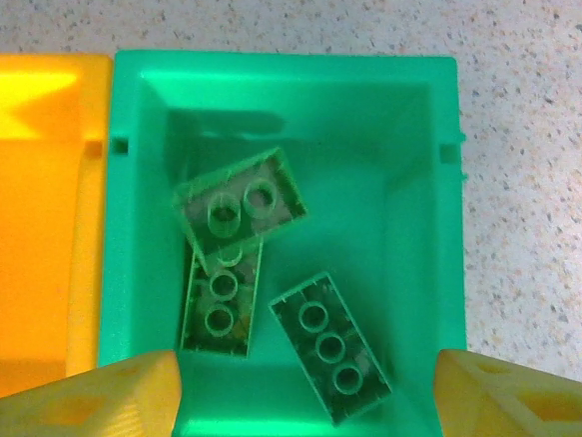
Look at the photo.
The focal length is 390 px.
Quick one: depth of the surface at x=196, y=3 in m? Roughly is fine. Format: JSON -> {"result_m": 0.22}
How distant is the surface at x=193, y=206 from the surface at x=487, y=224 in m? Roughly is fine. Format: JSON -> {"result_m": 0.15}
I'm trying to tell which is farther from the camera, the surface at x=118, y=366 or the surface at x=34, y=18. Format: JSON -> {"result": "surface at x=34, y=18"}
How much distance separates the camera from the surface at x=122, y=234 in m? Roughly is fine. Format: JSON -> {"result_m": 0.13}
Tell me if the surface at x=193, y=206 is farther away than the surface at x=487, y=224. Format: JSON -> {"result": false}
